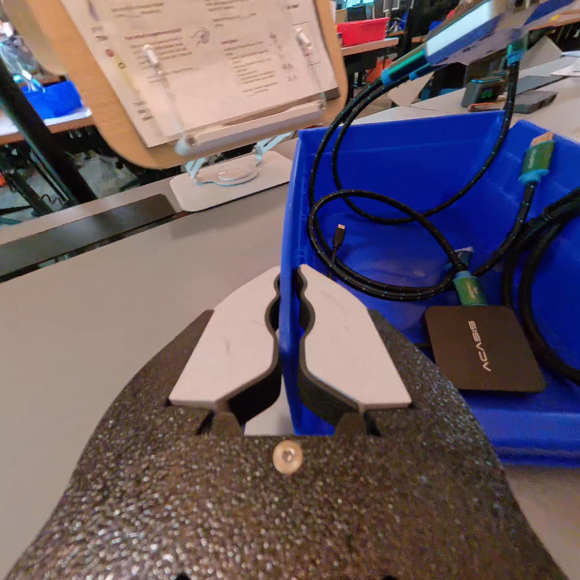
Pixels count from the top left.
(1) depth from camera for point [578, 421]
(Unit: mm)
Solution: 107
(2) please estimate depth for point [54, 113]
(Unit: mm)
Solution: 1153
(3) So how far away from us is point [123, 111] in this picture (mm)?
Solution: 252
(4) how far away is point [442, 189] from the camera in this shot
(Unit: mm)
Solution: 292
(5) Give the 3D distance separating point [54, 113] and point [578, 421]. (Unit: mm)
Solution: 1855
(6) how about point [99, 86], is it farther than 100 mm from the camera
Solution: Yep
